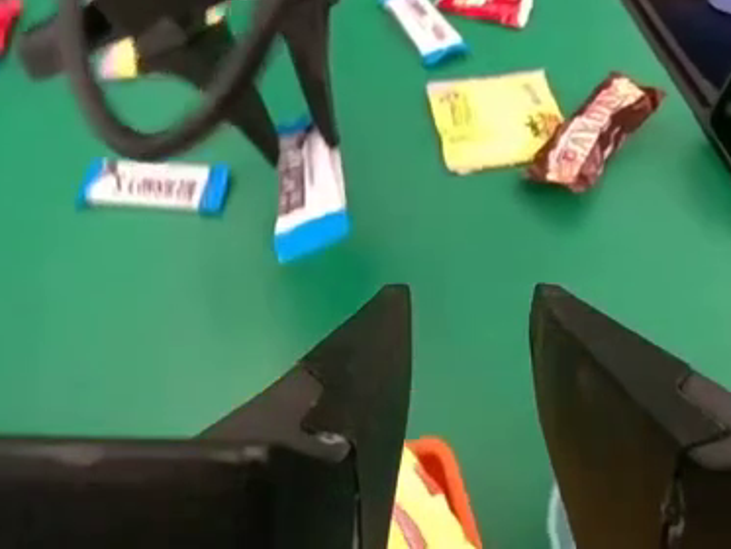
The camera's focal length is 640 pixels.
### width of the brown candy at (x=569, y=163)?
3 cm

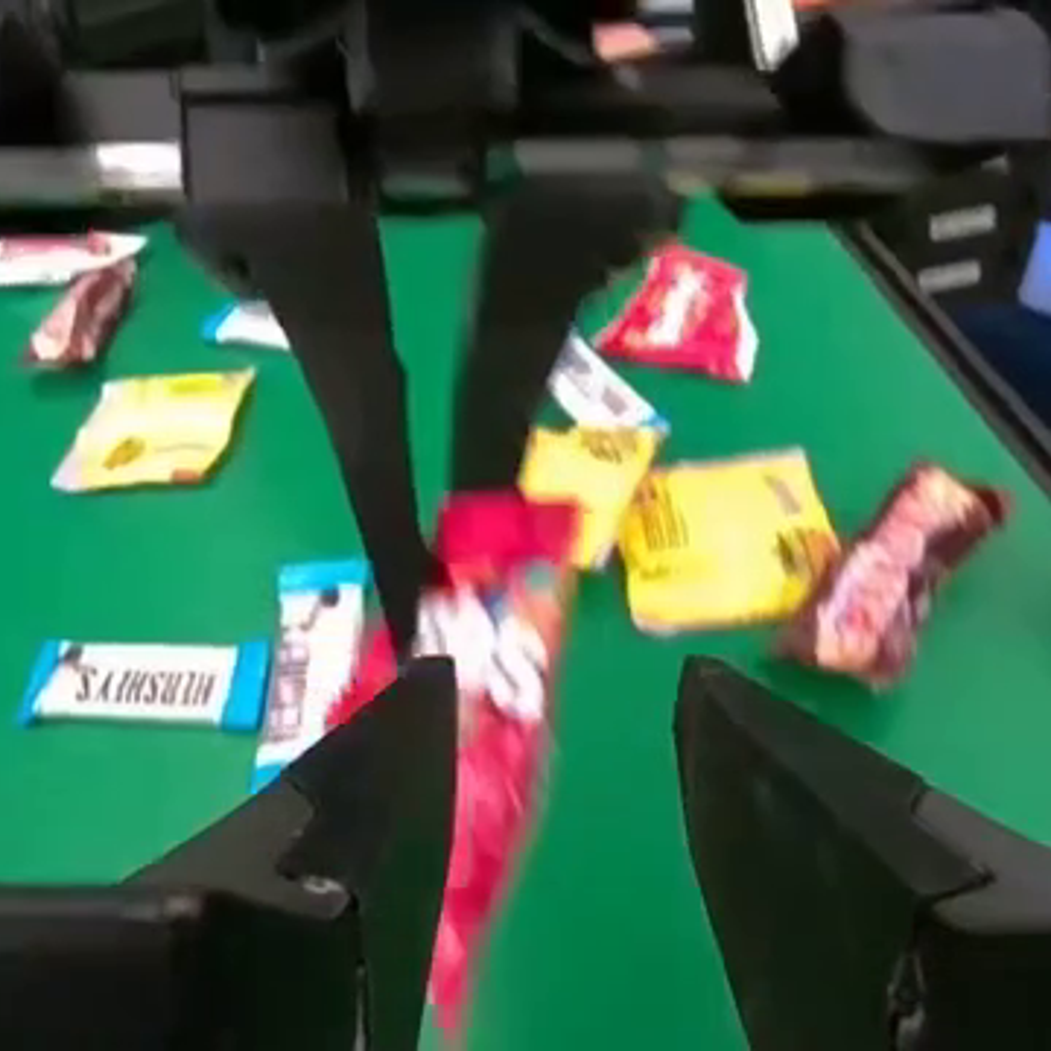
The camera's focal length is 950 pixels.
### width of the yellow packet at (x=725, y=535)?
7 cm

